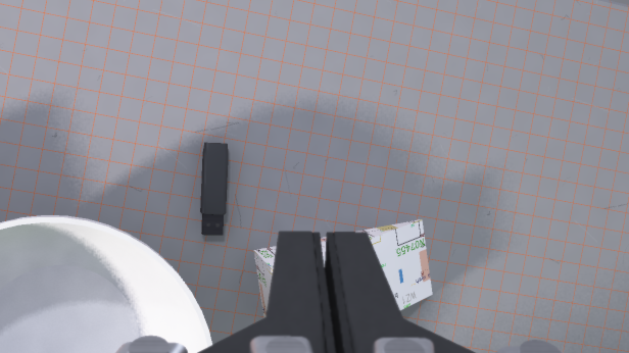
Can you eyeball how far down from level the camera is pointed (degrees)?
76
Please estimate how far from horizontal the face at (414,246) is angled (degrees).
34
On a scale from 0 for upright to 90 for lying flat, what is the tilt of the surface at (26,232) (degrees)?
25
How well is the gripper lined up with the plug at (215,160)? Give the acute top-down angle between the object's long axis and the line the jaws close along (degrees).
88
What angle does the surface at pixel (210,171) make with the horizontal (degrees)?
2
